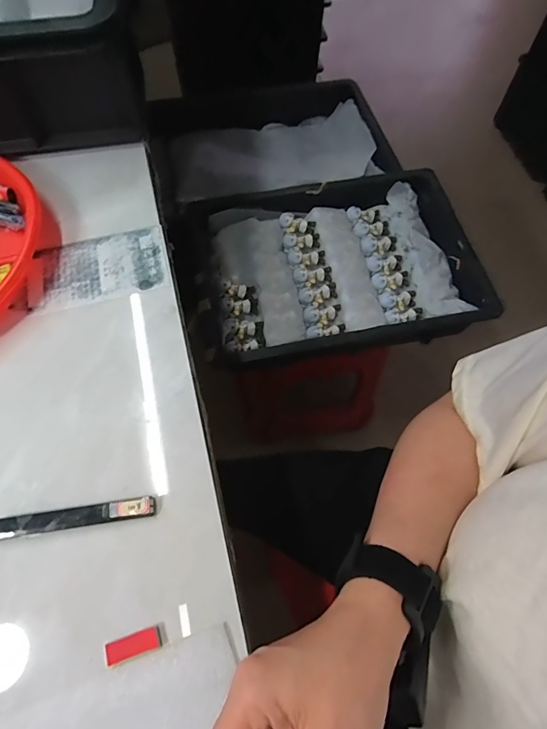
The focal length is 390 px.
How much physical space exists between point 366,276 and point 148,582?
1.729ft

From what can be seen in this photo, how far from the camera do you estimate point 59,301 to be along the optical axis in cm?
37.4

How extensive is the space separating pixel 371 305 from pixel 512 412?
0.386 m

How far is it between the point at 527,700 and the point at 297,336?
47.0cm

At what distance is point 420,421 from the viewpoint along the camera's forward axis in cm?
31.1

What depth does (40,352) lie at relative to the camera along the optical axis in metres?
0.353

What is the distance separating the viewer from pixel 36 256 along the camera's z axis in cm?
39.2

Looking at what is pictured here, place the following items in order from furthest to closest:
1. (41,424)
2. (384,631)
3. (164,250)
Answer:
(164,250)
(41,424)
(384,631)

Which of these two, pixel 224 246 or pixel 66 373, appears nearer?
pixel 66 373

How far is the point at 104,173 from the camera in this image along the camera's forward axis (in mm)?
442

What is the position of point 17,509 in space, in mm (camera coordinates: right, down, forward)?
(-195, 111, 296)

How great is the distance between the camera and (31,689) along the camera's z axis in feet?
0.825

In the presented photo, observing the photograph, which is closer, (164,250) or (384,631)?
(384,631)

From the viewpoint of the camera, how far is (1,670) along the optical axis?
253 millimetres

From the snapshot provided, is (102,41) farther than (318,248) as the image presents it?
No

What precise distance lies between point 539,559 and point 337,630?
0.346 feet

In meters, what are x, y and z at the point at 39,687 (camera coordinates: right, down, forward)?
(-0.152, 0.209, 0.252)

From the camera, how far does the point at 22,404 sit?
0.334m

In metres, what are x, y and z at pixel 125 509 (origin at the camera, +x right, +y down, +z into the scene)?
(-0.111, 0.108, 0.291)

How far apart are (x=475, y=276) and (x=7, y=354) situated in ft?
2.055

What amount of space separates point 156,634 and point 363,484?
34.2 centimetres

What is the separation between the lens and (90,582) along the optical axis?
0.277m

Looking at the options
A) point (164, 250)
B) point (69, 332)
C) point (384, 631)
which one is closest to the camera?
point (384, 631)
